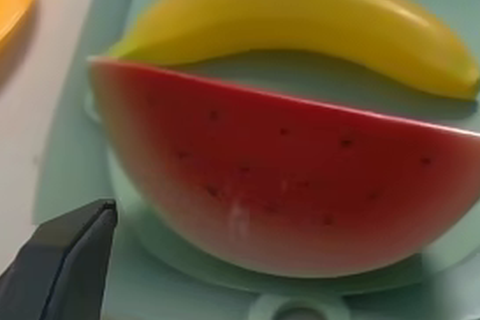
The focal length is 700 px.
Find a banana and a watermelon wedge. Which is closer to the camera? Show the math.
Banana: pixel (326, 13), depth ≈ 30.1 cm
Watermelon wedge: pixel (278, 183), depth ≈ 21.5 cm
Compare the depths: 21.5 < 30.1
Closer: watermelon wedge
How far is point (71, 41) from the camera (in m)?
0.348
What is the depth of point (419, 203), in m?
0.207
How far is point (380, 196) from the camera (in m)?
0.208
